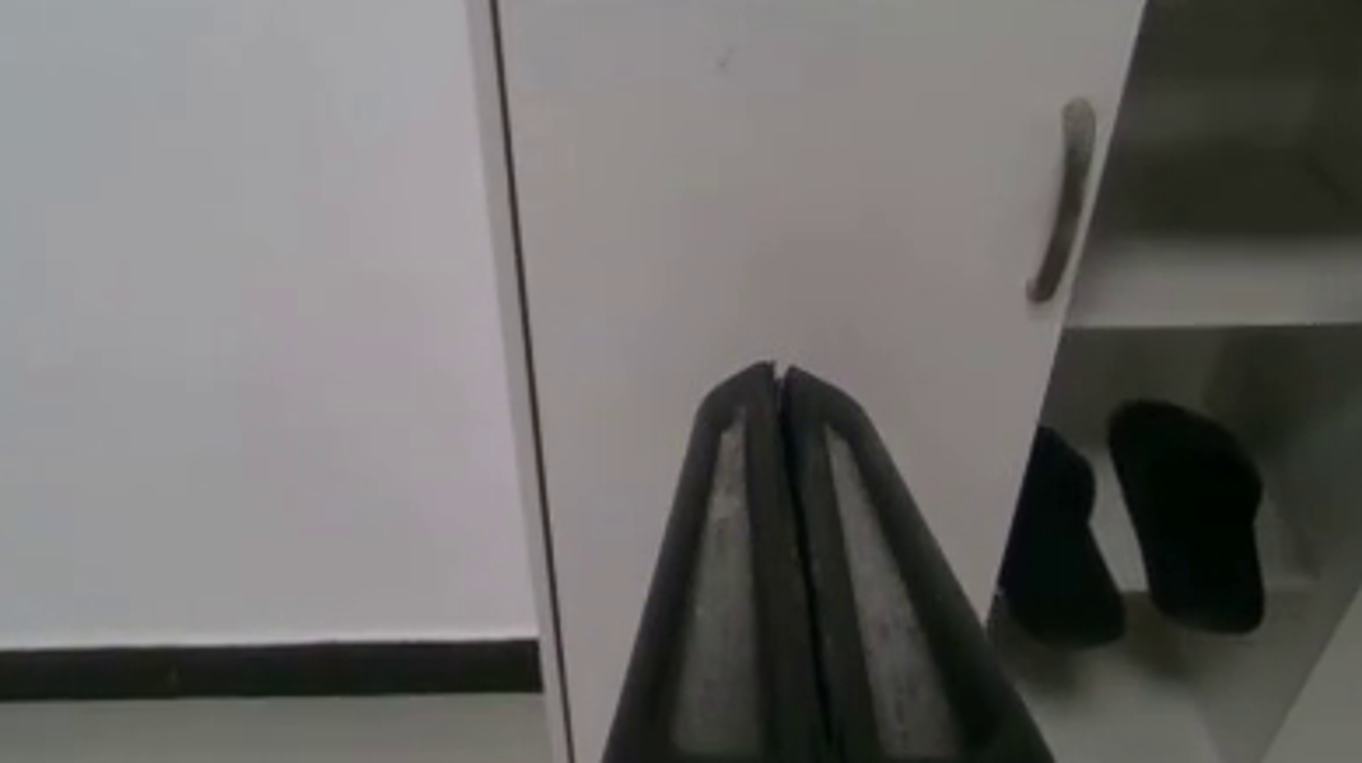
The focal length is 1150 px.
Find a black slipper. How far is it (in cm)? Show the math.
Position in the image: (1192, 481)
Endpoints: (1132, 518), (1255, 518)
Span in the image = 1255 - 1132 = 123 px
Actual span ≈ 7.5 cm
Depth = focal length · actual span / span in the image = 1150 · 7.5 / 123 = 70.1 cm
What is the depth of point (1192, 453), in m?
0.766
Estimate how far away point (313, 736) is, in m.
0.999
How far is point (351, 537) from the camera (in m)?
0.922
